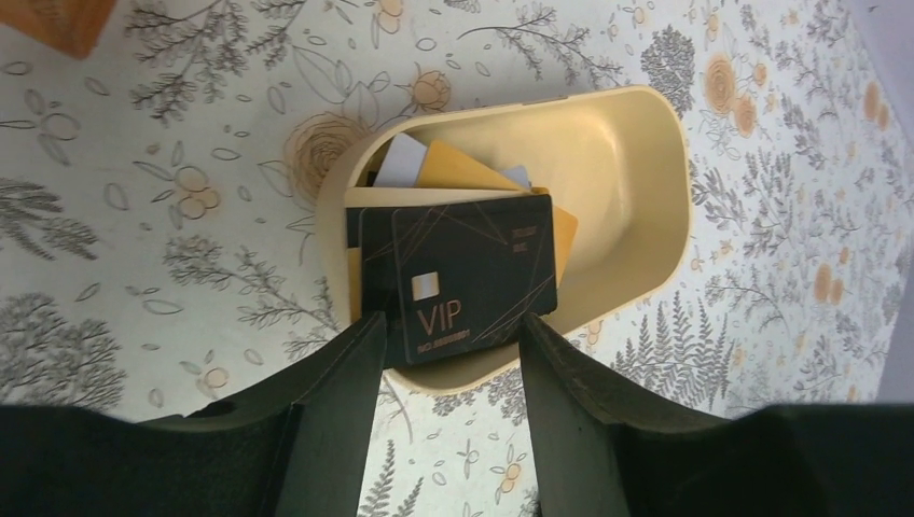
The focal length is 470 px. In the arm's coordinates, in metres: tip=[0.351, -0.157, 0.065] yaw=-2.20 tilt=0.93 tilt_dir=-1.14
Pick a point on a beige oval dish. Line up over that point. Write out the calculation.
Beige oval dish: pixel (595, 142)
Going straight down, the gripper lands at: (425, 312)
Error right in the picture ~ 0.126 m
Error up in the picture ~ 0.075 m
Picture right, in the arm's axes = (cos(yaw), sin(yaw)) = (cos(-2.20), sin(-2.20)) = (-0.589, -0.808)
Picture up, in the arm's axes = (-sin(yaw), cos(yaw)) = (0.808, -0.589)
Move = error right * picture right + error up * picture up = 0.126 * (-0.589, -0.808) + 0.075 * (0.808, -0.589) = (-0.014, -0.146) m
Goal = tip + move = (0.351, -0.157) + (-0.014, -0.146) = (0.337, -0.303) m
Distance to move = sqrt((-0.014)**2 + (-0.146)**2) = 0.147 m
Lined up to begin with (within 0.02 m)? 0.147 >= 0.02, so no
